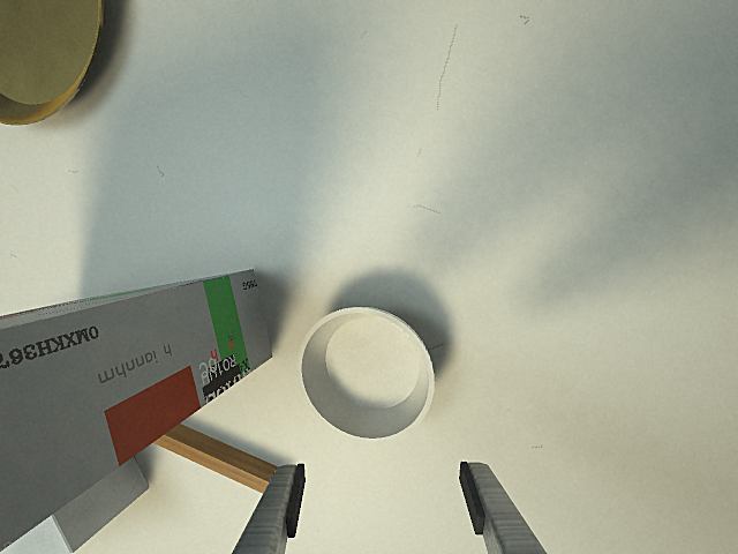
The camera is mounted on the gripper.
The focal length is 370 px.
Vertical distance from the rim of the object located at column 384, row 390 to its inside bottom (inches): 0.7 inches
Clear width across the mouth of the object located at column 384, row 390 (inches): 2.5 inches
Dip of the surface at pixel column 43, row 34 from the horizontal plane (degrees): 0 deg
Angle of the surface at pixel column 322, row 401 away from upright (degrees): 18 deg
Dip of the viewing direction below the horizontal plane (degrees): 73 deg
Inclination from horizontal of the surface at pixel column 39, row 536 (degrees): 0 deg
